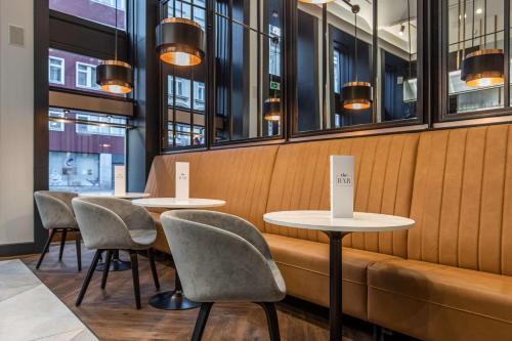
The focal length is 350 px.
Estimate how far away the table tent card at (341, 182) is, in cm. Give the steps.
Edge pixels: (341, 155), (341, 218)
Physical size ≈ 33.1 cm
Apparent size = 218 − 155 = 63 px
Depth = focal length × physical size ÷ apparent size = 350 × 33.1 ÷ 63 = 183.9 cm
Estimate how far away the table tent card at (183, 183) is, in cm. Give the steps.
Edge pixels: (182, 161), (182, 200)
Physical size ≈ 36.1 cm
Apparent size = 200 − 161 = 39 px
Depth = focal length × physical size ÷ apparent size = 350 × 36.1 ÷ 39 = 324.0 cm
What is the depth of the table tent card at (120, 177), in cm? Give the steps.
Edge pixels: (120, 164), (120, 194)
Physical size ≈ 36.2 cm
Apparent size = 194 − 164 = 30 px
Depth = focal length × physical size ÷ apparent size = 350 × 36.2 ÷ 30 = 422.3 cm
